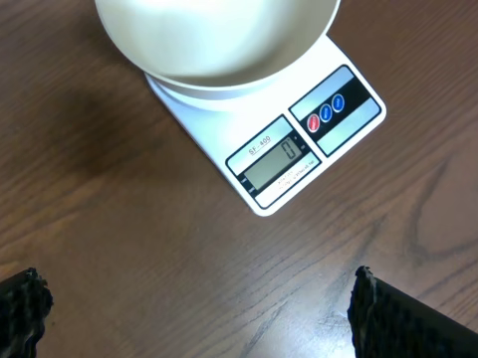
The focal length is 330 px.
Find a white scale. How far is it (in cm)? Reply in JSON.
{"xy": [273, 134], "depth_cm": 28.6}
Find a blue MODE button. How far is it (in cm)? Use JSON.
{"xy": [337, 99], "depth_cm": 28.9}
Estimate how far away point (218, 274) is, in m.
0.29
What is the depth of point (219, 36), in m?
0.28
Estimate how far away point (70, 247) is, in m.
0.30
